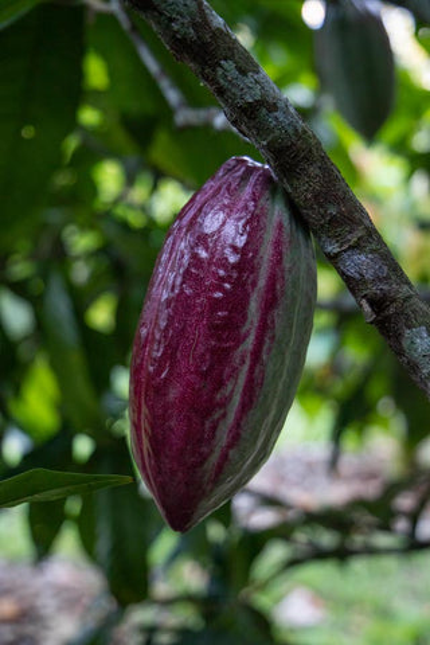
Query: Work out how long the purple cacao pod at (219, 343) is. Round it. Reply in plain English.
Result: Estimated 18 centimeters.
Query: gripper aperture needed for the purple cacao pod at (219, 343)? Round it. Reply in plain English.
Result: Somewhere near 8 centimeters.
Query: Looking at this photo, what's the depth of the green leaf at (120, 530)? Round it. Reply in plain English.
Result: Roughly 87 centimeters.
